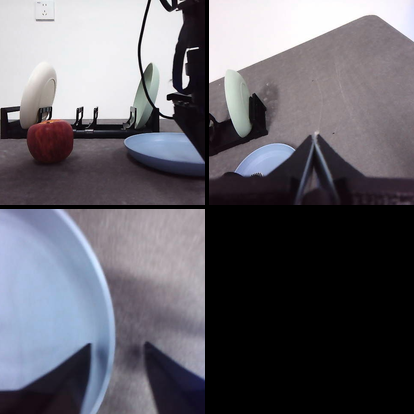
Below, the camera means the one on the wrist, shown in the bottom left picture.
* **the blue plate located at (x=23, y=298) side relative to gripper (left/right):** left
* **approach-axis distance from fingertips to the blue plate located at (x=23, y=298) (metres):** 0.04
